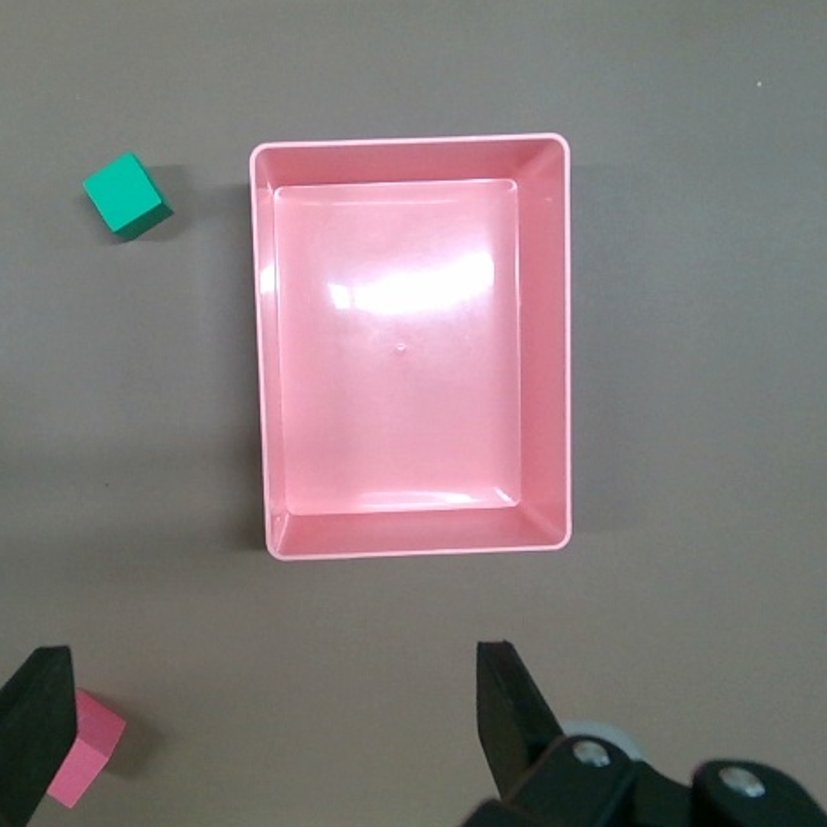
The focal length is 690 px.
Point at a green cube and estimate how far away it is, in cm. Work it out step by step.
Location: (130, 202)
Edges: (107, 167), (146, 228)
Span in pixels = sqrt((146 - 107)**2 + (228 - 167)**2) = 72 px
Actual span ~ 5.7 cm
Depth = focal length * actual span / span in pixels = 690 * 5.7 / 72 = 54.6 cm
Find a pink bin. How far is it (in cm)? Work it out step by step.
Location: (413, 255)
Edges: (409, 140), (422, 553)
Span in pixels = sqrt((422 - 409)**2 + (553 - 140)**2) = 413 px
Actual span ~ 33.1 cm
Depth = focal length * actual span / span in pixels = 690 * 33.1 / 413 = 55.3 cm
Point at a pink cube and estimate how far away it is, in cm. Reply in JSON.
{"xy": [98, 725], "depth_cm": 64.2}
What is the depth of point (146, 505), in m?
0.639
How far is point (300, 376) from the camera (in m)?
0.625
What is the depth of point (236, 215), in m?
0.611
